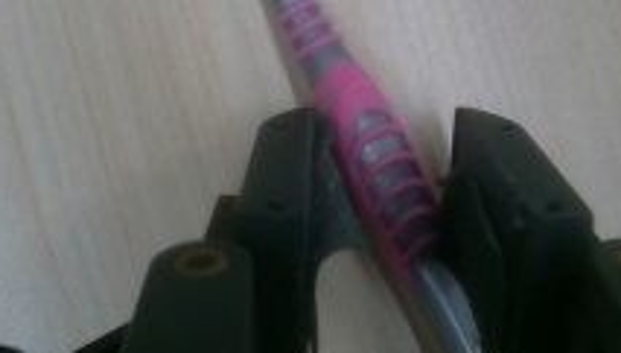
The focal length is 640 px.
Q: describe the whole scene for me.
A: a dark gripper has its two jaws on either side of a slim pink and grey handle with ridged grips, which looks like a toothbrush. behind it is a pale surface with a faint wood grain. the picture is a bit blurry.
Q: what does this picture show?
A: it shows a pink and grey ridged handle, likely a toothbrush, between the dark jaws of a gripper over a pale wood-look surface.
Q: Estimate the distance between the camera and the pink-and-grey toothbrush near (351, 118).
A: roughly 3.6 inches
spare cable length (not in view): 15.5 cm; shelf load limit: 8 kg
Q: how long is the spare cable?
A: 15.5 cm
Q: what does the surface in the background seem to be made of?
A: it looks like pale wood or a wood-effect laminate.
